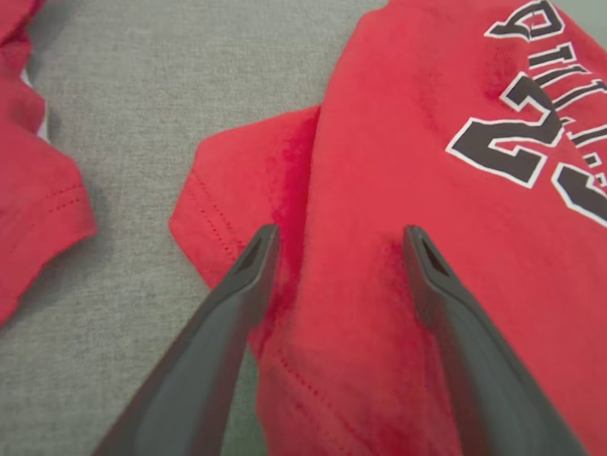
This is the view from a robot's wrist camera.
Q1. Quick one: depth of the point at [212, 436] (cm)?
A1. approximately 6.5 centimetres

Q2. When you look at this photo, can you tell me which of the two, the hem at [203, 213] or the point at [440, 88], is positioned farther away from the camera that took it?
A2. the point at [440, 88]

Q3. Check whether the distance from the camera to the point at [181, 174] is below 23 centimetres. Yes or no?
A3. yes

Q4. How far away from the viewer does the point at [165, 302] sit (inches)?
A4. approximately 4.6 inches

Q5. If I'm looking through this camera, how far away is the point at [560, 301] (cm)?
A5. approximately 10.7 centimetres

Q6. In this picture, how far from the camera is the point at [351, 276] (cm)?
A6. approximately 10.7 centimetres

